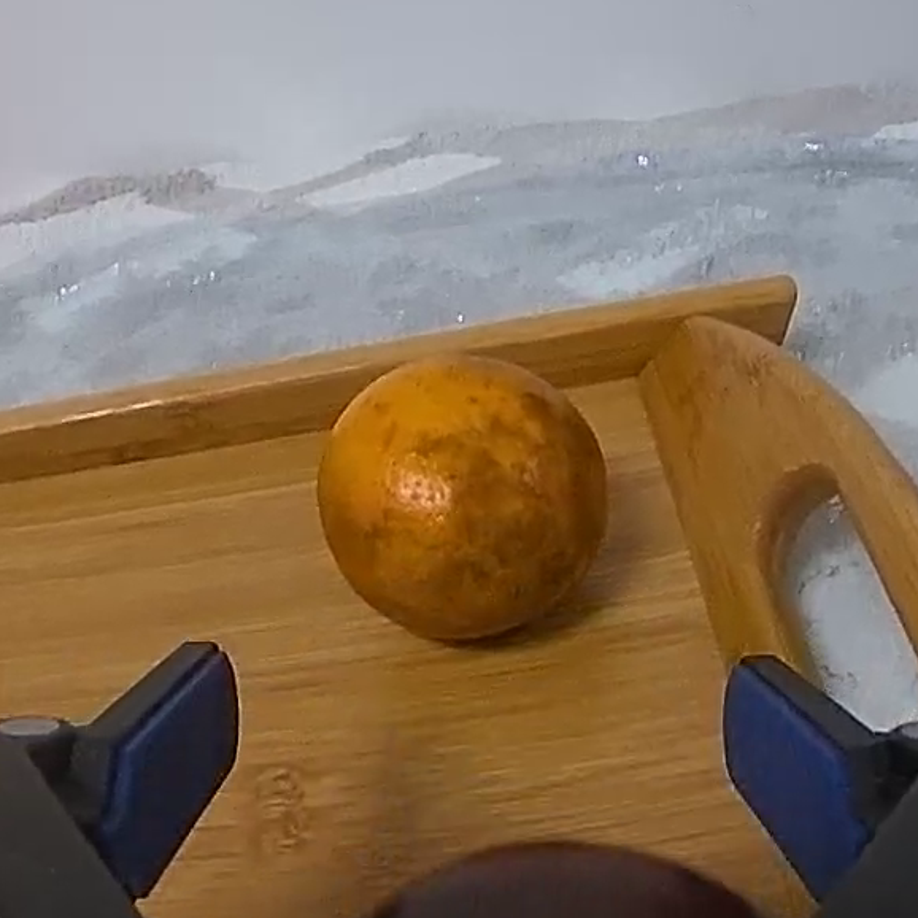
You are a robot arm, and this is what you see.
Q: Tell me the width of the orange at [462, 483] in the real world. In centimeters, please.
A: Looks like 5.3 centimetres.
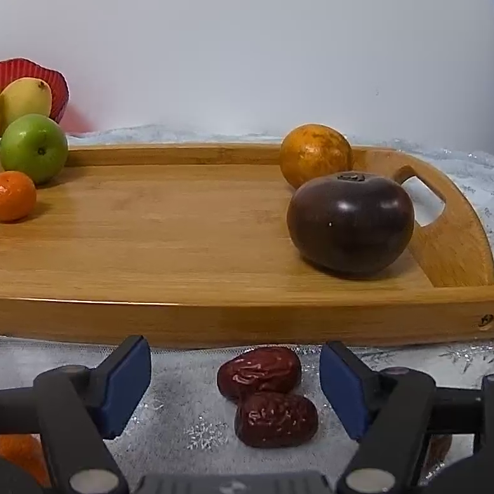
Q: Tell me the width of the dark purple fruit at [347, 221] in the real world. In centimeters, please.
A: Looks like 6.3 centimetres.
